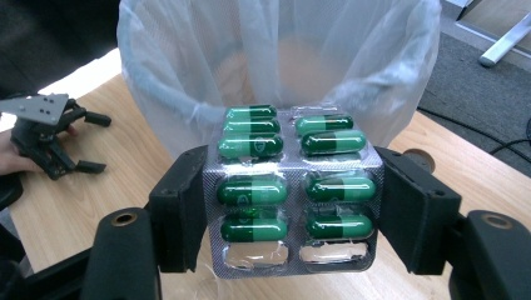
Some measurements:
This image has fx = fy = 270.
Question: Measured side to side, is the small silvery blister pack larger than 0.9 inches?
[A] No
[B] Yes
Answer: B

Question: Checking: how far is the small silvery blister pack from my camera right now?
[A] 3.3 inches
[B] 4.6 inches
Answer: A

